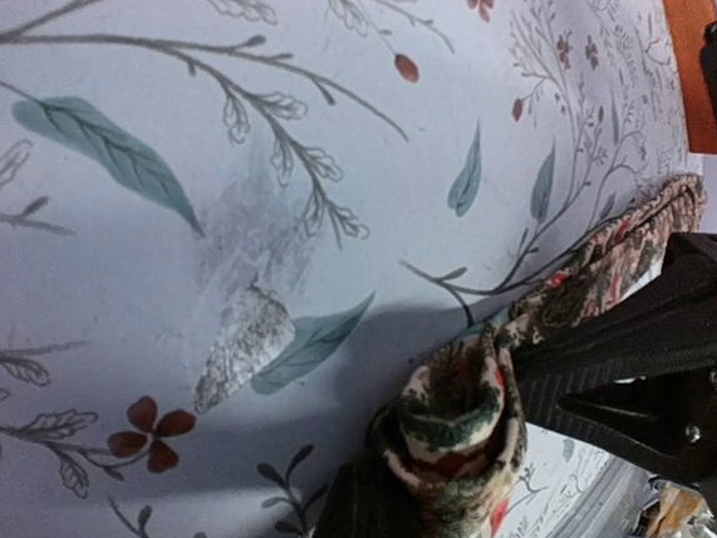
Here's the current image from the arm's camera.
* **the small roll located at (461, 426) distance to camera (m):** 0.080
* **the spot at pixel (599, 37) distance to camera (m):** 0.165
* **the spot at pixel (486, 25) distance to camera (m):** 0.106
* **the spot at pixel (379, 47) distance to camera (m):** 0.083
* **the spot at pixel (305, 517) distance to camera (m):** 0.089
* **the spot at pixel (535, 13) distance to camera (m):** 0.124
